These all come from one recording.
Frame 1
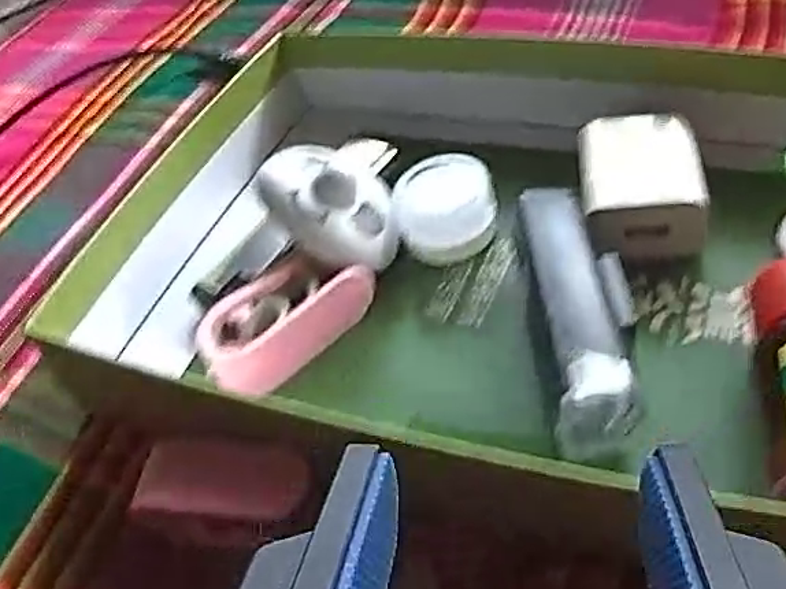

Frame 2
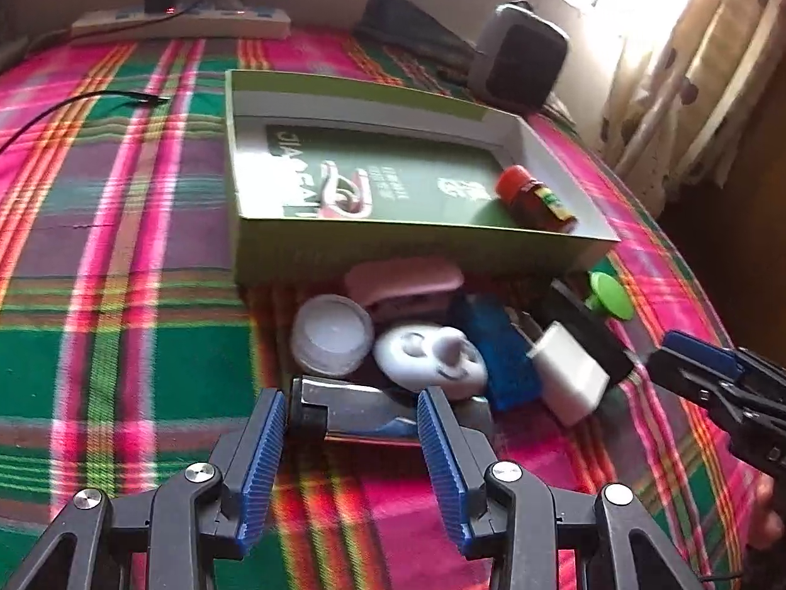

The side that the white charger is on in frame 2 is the right.
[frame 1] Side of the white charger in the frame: right.
